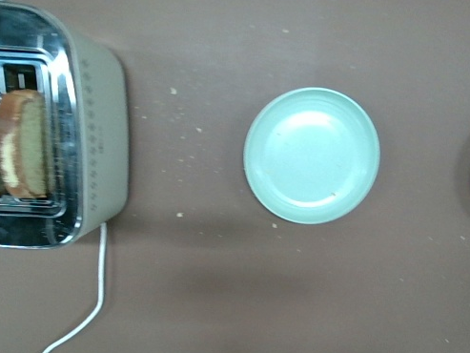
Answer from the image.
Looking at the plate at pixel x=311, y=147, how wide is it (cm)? Maybe 20.0 centimetres.
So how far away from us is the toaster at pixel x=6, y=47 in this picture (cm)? 35.4 centimetres or so.
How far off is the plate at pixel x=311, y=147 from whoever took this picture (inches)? It's about 22.0 inches away.
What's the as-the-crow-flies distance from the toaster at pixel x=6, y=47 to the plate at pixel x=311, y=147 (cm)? Approximately 38.9 centimetres.
